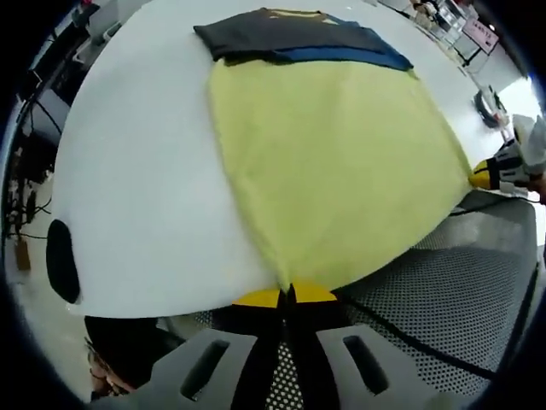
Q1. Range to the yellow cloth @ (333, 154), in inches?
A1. 5.7 inches.

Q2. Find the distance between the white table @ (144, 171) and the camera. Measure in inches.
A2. 4.9 inches.

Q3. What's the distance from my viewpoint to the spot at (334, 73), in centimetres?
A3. 16.3 centimetres.

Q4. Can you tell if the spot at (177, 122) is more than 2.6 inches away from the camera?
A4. Yes.

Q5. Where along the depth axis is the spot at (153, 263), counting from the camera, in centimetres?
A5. 11.4 centimetres.

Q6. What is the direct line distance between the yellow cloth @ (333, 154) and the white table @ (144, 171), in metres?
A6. 0.164 metres.

